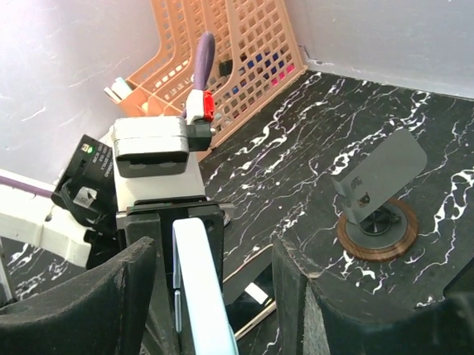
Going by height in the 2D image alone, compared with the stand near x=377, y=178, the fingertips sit lower.
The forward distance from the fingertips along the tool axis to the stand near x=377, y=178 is 179 mm.
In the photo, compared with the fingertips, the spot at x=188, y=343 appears lower.
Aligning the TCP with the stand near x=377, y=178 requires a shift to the right.
